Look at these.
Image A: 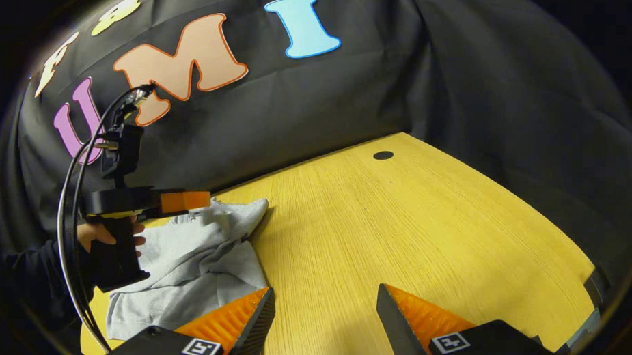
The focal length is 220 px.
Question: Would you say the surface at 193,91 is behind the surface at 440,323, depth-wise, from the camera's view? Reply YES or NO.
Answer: YES

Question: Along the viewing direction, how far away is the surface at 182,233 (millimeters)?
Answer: 420

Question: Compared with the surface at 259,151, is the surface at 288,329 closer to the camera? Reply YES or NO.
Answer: YES

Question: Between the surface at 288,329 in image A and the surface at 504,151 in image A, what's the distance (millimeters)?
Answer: 777

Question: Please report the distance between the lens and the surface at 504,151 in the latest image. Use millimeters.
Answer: 510

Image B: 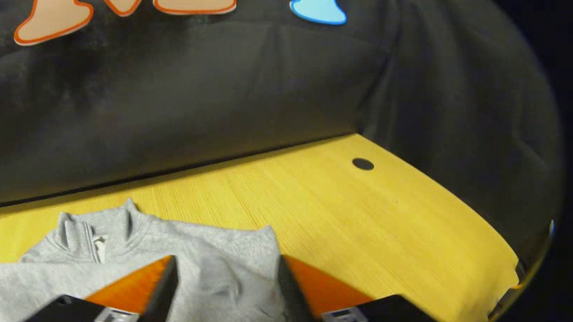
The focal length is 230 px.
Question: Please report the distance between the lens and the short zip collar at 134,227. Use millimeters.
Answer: 233

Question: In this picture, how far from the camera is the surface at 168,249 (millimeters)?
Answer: 223

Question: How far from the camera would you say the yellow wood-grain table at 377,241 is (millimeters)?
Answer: 306

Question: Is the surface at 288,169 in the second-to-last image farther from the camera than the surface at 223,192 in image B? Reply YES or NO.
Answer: YES

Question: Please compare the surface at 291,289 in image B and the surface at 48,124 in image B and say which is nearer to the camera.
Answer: surface at 291,289 in image B

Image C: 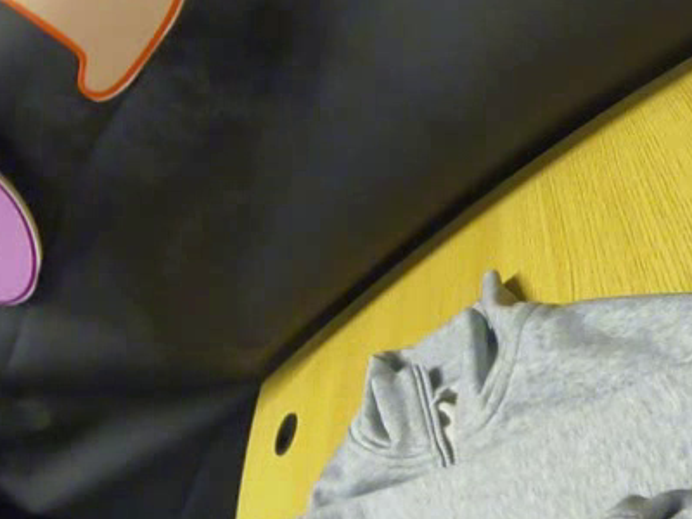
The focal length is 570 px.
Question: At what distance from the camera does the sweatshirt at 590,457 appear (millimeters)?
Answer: 202

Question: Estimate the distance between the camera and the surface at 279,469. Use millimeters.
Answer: 591

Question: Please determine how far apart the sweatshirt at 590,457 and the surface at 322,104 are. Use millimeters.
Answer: 326

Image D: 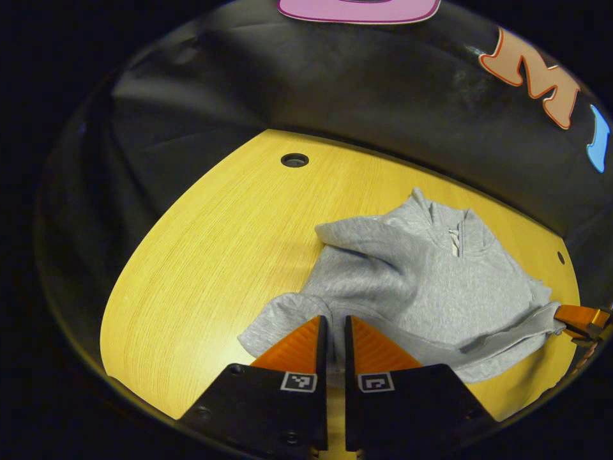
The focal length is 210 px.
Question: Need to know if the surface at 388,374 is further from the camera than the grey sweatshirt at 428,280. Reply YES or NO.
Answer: NO

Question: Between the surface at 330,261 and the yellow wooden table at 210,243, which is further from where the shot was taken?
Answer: yellow wooden table at 210,243

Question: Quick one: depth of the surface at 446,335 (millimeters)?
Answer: 166

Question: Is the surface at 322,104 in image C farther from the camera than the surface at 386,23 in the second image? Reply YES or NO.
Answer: NO

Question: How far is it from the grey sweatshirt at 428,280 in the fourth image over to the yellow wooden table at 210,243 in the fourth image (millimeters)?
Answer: 292

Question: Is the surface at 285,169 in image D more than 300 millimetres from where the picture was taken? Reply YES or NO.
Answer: YES

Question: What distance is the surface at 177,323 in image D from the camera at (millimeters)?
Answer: 186

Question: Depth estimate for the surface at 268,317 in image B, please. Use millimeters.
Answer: 189

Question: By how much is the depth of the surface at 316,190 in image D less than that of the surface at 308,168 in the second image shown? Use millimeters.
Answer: 117

